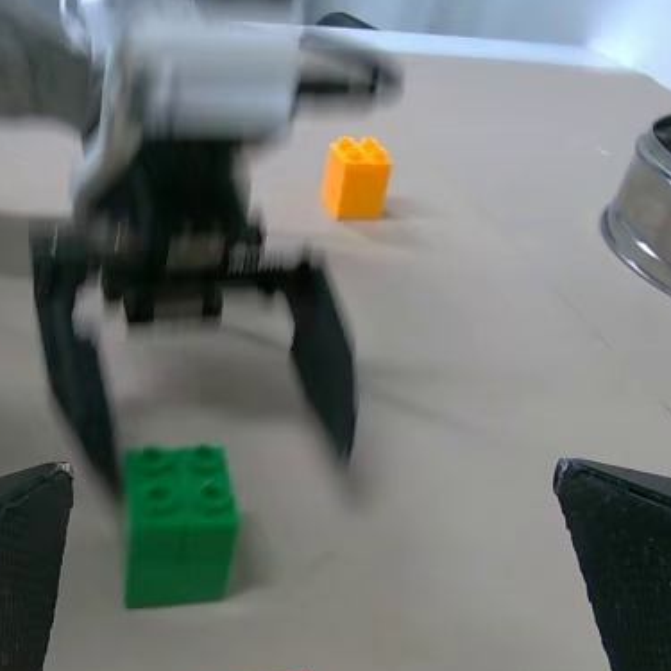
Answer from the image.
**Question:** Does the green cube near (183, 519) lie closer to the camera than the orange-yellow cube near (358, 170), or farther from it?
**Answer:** closer

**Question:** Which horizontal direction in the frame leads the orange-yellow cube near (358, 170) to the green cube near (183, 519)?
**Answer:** left

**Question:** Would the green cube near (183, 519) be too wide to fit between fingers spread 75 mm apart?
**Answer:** no

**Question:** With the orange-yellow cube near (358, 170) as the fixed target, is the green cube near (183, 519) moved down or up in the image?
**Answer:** up

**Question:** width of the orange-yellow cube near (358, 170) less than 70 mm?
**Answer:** yes

